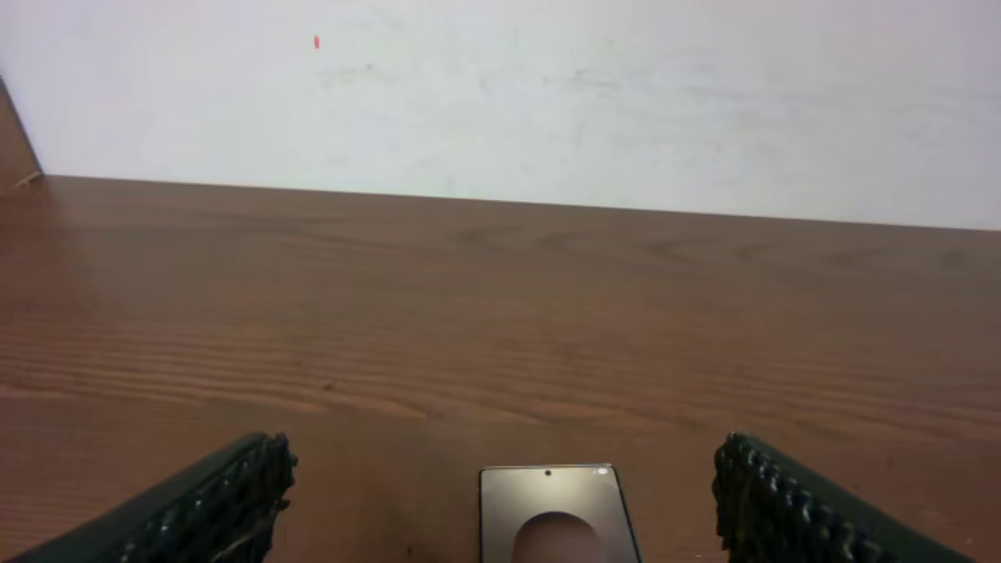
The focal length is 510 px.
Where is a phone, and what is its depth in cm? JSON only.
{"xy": [554, 515], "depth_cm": 25.5}
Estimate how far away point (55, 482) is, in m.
0.265
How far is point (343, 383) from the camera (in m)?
0.339
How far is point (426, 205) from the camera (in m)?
0.595
